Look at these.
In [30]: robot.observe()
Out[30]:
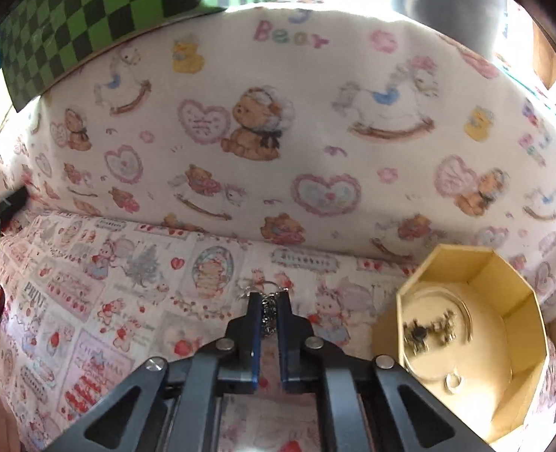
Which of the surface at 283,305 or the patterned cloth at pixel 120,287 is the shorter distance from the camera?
The surface at 283,305.

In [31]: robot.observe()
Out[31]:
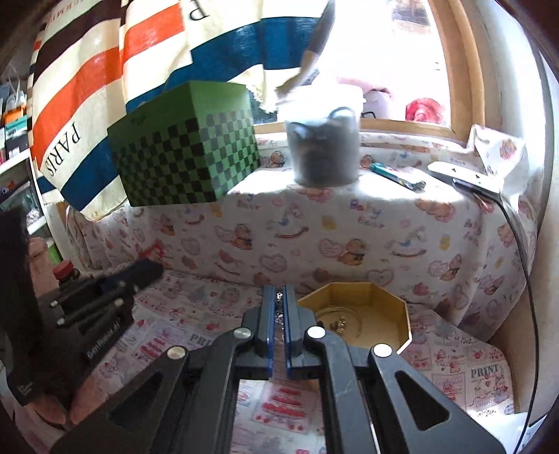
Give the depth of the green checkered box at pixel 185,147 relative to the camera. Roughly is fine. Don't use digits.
Nineteen centimetres.

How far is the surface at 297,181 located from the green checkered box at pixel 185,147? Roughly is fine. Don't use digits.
Thirteen centimetres.

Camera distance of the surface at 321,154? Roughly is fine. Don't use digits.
Twenty centimetres.

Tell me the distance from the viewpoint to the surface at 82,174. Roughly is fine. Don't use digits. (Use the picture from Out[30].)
Fourteen centimetres.

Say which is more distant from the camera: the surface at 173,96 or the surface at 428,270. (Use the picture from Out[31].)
The surface at 428,270.

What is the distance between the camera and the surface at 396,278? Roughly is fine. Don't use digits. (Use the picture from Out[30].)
Fourteen centimetres.

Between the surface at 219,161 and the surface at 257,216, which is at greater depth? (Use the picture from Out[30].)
The surface at 257,216.

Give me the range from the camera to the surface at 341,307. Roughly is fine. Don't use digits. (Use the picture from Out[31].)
Twenty-five centimetres.

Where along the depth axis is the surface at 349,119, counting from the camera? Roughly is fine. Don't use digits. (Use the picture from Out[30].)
Nine centimetres.

